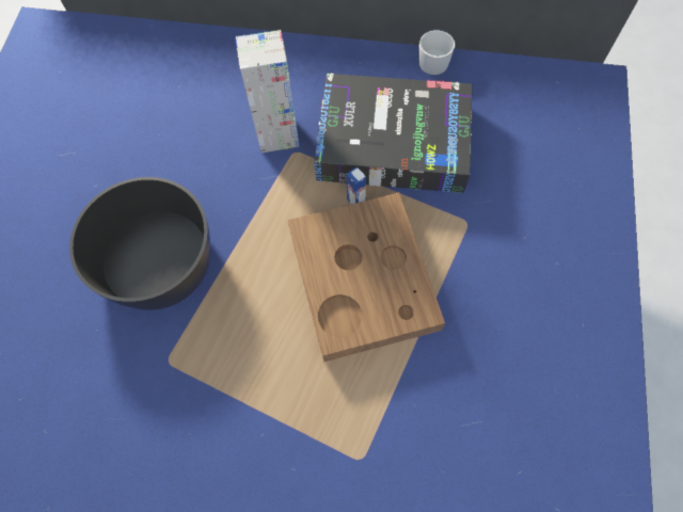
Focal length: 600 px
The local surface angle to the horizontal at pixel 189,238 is 0 deg.
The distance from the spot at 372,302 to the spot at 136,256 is 324 mm.
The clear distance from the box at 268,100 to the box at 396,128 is 31 mm.
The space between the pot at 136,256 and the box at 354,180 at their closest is 186 mm.
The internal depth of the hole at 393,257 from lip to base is 6 mm.
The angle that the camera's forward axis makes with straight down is 23 deg.
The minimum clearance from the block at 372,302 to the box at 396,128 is 25 mm.
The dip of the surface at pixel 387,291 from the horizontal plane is 0 deg.
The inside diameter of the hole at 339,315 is 55 mm.
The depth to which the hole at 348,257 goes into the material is 14 mm.
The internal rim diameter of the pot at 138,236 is 161 mm.
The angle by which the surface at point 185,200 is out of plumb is 9 deg.
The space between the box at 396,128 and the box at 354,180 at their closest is 13 mm.
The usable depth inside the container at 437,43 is 36 mm.
